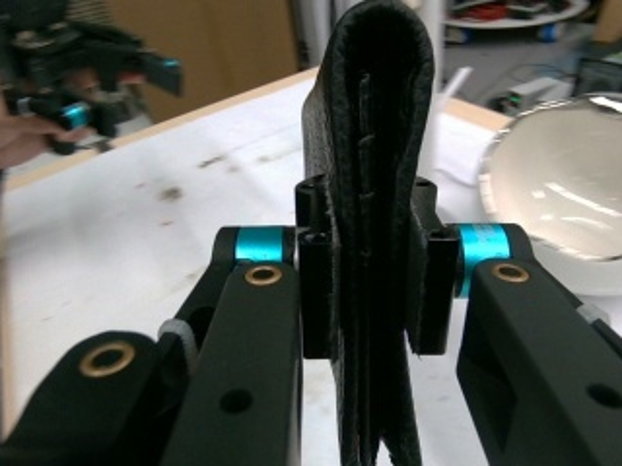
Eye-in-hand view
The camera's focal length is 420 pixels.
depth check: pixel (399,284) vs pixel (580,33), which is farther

pixel (580,33)

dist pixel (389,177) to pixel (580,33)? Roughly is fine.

332 cm

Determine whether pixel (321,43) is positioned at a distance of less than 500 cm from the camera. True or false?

true

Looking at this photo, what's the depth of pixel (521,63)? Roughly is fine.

242 cm

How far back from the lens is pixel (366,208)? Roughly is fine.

9 cm

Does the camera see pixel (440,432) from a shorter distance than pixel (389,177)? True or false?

false

